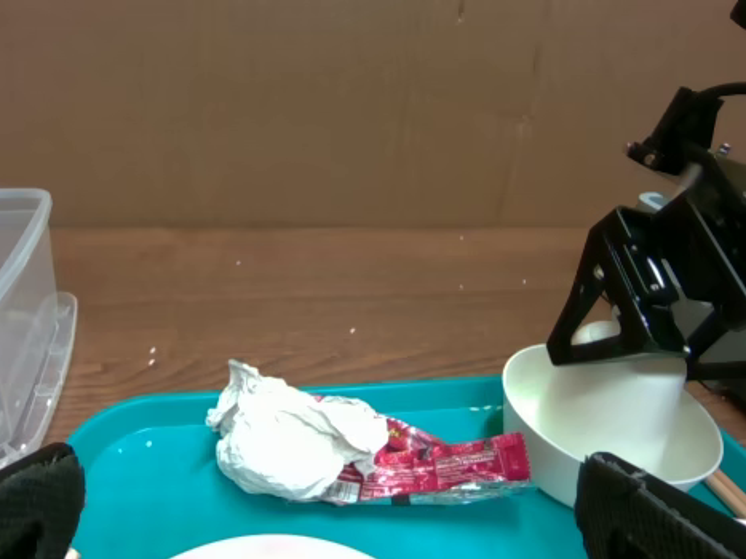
[request] How much do the fingers need to go left or right to get in line with the red-and-white wrapper?
[reply] 0.054m to the right
[request] Under 0.5m from my fingertips to the white bowl at pixel [694, 447]?
[reply] Yes
[request] what's the forward distance to the red-and-white wrapper from the fingertips along the gripper's pointing direction
[reply] About 0.138m
